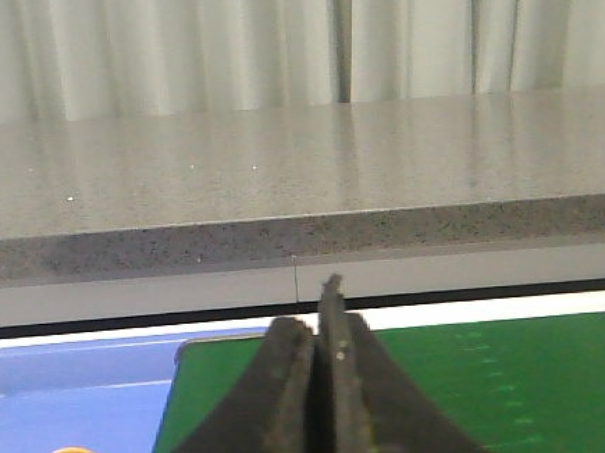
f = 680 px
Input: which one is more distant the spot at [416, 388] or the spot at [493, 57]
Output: the spot at [493, 57]
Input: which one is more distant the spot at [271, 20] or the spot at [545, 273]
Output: the spot at [271, 20]
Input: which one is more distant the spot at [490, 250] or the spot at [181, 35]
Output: the spot at [181, 35]
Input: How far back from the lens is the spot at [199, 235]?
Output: Depth: 60.1 cm.
